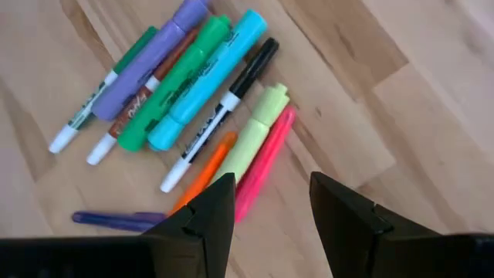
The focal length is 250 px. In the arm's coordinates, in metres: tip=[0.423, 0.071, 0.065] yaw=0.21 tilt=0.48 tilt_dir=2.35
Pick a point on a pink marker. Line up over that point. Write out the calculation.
Pink marker: at (268, 157)
Where the gripper would land: (293, 169)
Gap right in the image ~ -0.016 m
Gap up in the image ~ 0.007 m
Image right, in the arm's axes = (cos(yaw), sin(yaw)) = (cos(0.21), sin(0.21)) = (0.978, 0.208)
Image up, in the arm's axes = (-sin(yaw), cos(yaw)) = (-0.208, 0.978)
Move = gap right * image right + gap up * image up = -0.016 * (0.978, 0.208) + 0.007 * (-0.208, 0.978) = (-0.017, 0.004) m
Target = tip + move = (0.423, 0.071) + (-0.017, 0.004) = (0.406, 0.075) m
Distance to move = sqrt((-0.017)**2 + 0.004**2) = 0.017 m
Lined up before the move (within 0.02 m)? 0.017 < 0.02, so yes
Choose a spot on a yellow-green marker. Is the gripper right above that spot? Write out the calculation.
Yellow-green marker: at (253, 135)
Where the gripper would land: (293, 169)
Gap right in the image ~ -0.025 m
Gap up in the image ~ 0.023 m
Image right, in the arm's axes = (cos(yaw), sin(yaw)) = (cos(0.21), sin(0.21)) = (0.978, 0.208)
Image up, in the arm's axes = (-sin(yaw), cos(yaw)) = (-0.208, 0.978)
Move = gap right * image right + gap up * image up = -0.025 * (0.978, 0.208) + 0.023 * (-0.208, 0.978) = (-0.029, 0.017) m
Target = tip + move = (0.423, 0.071) + (-0.029, 0.017) = (0.394, 0.088) m
Distance to move = sqrt((-0.029)**2 + 0.017**2) = 0.034 m
Lined up (within 0.02 m)? 0.034 >= 0.02, so no
